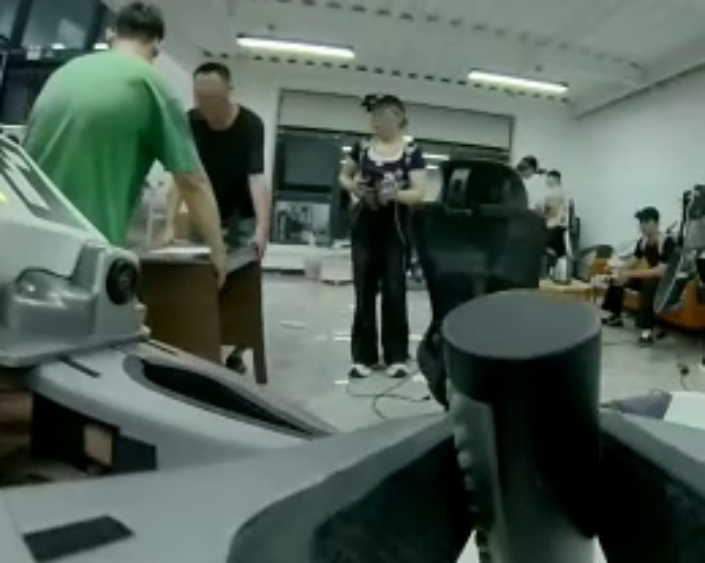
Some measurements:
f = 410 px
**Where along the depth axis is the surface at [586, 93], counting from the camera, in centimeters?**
412.3 centimeters

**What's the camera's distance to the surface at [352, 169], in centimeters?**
243.4 centimeters

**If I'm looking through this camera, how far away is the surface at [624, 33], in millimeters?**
2880 millimeters

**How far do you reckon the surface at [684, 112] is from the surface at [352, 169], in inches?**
139.5 inches

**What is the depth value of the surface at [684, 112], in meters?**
3.022 meters

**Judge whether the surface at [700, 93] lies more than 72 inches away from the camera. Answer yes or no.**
yes

